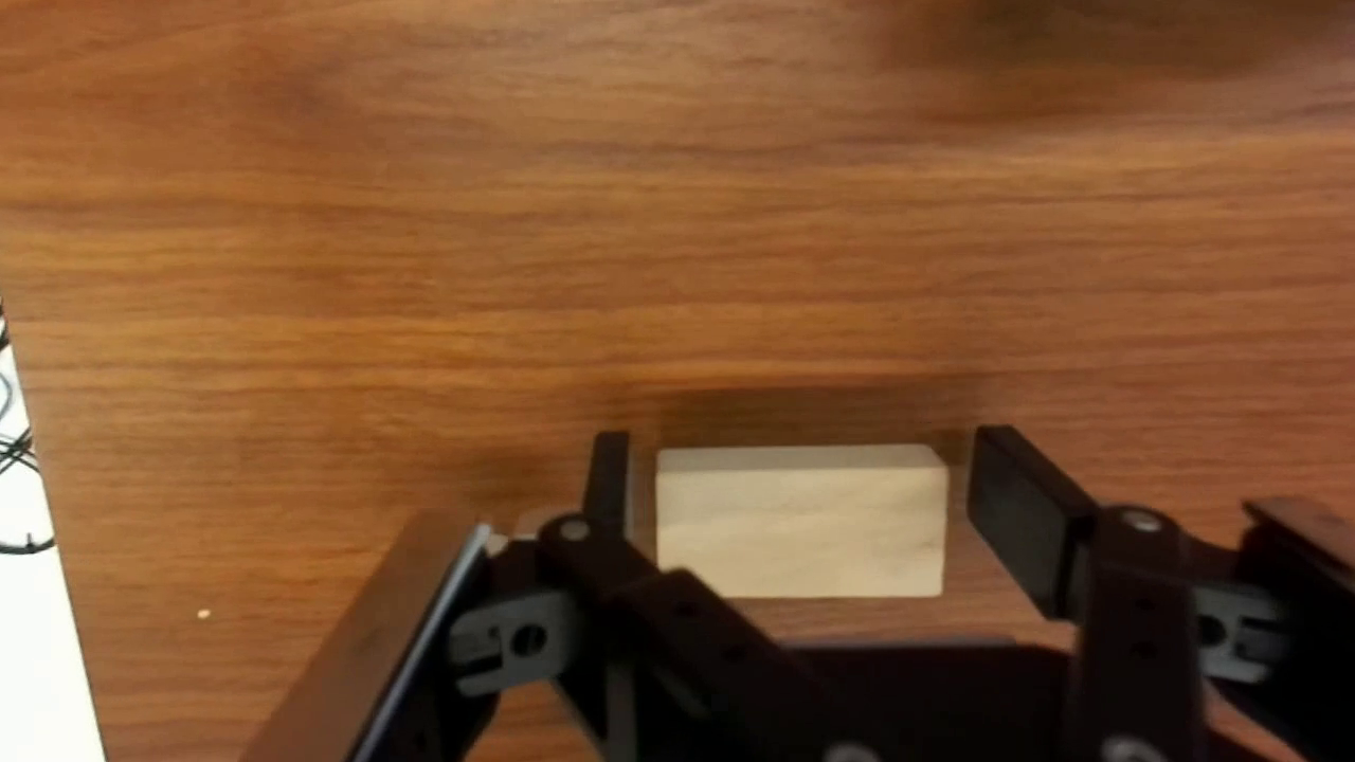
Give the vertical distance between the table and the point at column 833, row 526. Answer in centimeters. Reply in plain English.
It's 1.7 cm up.
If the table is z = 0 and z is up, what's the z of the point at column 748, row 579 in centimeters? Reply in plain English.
Its height is 1.8 cm.
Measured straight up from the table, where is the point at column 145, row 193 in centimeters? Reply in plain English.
Its height is 0.0 cm.
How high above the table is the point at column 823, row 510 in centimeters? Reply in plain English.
Its height is 1.7 cm.
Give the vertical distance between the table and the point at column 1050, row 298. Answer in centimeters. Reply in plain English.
It's 0.0 cm up.
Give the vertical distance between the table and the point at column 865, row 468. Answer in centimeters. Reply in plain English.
It's 1.5 cm up.
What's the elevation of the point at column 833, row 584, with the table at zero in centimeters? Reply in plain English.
It's 1.8 cm up.
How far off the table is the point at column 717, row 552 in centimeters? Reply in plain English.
It's 1.8 cm up.
